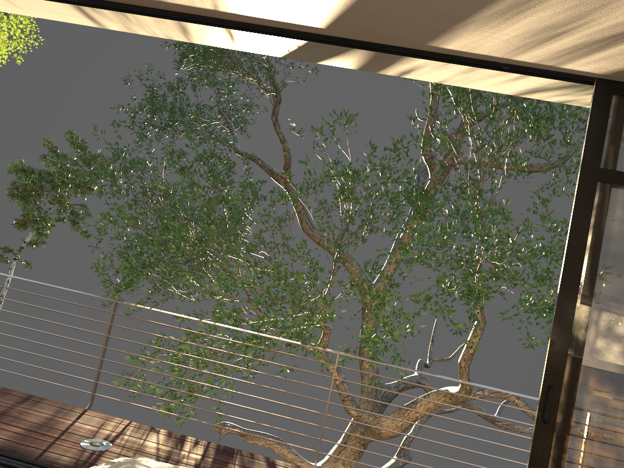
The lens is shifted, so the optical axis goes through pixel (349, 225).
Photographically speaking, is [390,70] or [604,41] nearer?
[604,41]

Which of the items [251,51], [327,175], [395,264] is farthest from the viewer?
[395,264]

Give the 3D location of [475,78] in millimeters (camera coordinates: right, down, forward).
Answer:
(734, -856, 3137)

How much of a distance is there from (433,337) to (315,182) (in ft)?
30.6

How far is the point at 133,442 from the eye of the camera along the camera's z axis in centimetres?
335

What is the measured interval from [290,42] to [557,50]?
1508 mm

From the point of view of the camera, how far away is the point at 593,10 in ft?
5.99

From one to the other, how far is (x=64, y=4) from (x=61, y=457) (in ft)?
8.58

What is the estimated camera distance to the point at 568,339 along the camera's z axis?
2487 millimetres

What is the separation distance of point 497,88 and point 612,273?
4.45ft

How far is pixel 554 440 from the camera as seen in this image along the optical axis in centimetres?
245

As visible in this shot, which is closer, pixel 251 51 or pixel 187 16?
pixel 187 16

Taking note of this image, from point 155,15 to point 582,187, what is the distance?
95.7 inches

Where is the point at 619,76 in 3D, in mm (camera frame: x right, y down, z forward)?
(1257, -696, 2509)

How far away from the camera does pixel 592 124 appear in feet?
8.46

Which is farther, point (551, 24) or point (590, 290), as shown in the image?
point (590, 290)

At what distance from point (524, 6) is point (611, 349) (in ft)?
5.14

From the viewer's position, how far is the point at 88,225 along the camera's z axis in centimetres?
855

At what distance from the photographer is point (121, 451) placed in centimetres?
318

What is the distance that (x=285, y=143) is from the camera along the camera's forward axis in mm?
10730

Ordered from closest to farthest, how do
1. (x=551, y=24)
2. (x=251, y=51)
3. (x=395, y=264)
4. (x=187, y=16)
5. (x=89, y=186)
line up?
(x=551, y=24)
(x=187, y=16)
(x=251, y=51)
(x=395, y=264)
(x=89, y=186)

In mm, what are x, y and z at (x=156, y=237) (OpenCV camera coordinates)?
(-2745, 162, 7645)

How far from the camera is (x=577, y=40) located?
7.02 ft
